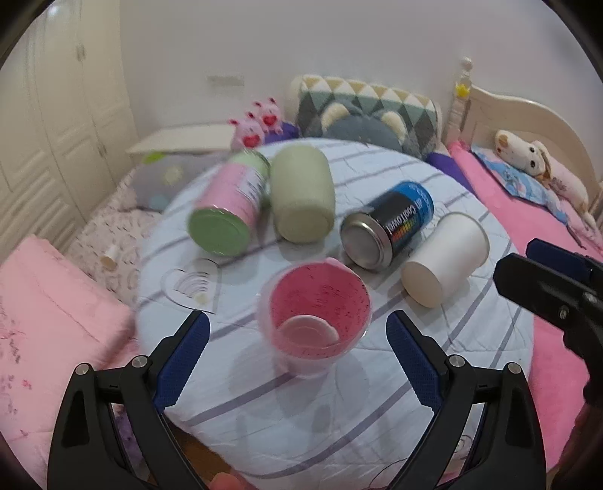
(1) When you look at this picture and think about how far things are from the camera, which would you say is nearer, the round table at (x=377, y=422) or the spot at pixel (x=308, y=169)?
Solution: The round table at (x=377, y=422) is closest.
(2) What depth does the camera see the spot at pixel (x=175, y=93) at, in centimetres?
Solution: 117.1 cm from the camera.
(3) Let me know whether the pink cup at (x=315, y=319) is farther from the camera than 26 cm.
Solution: no
(4) Compute the depth of the spot at pixel (x=394, y=166) in camera coordinates. Answer in centimetres.
Solution: The spot at pixel (x=394, y=166) sits about 39.5 cm away.
(5) Compute the norm of the vector from the spot at pixel (x=281, y=59) to the pink cup at (x=315, y=319). Answer in centimetres.
Solution: It comes to 129.5 cm.
(6) distance camera the spot at pixel (x=353, y=73)
Answer in centimetres.
Solution: Around 90.6 cm.
